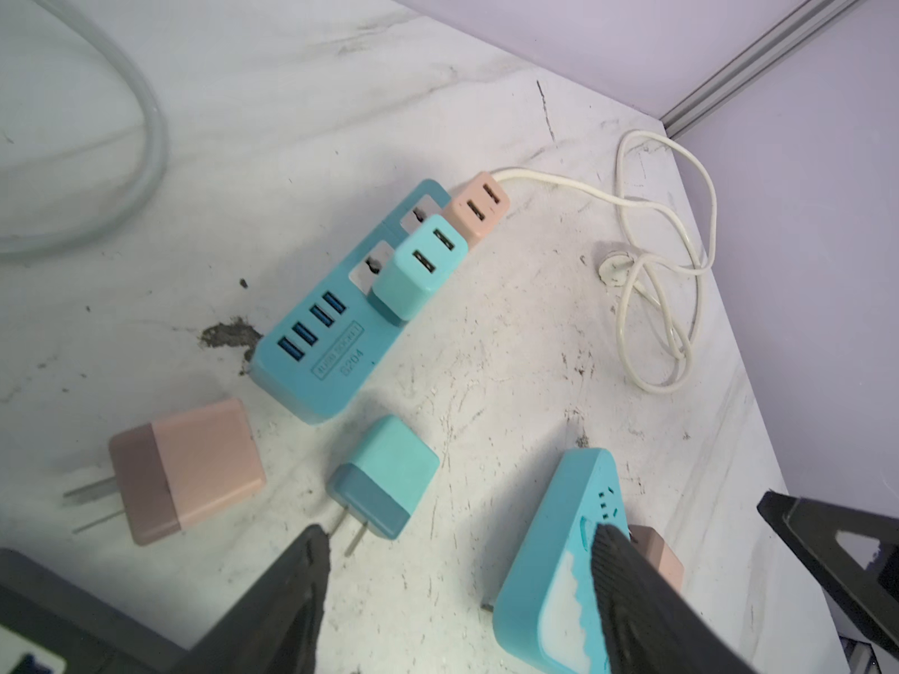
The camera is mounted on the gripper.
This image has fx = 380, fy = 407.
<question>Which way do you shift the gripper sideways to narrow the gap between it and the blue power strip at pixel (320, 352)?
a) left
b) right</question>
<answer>a</answer>
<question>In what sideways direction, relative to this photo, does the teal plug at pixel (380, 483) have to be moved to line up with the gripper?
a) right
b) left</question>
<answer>a</answer>
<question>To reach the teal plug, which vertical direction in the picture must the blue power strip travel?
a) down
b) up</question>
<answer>a</answer>
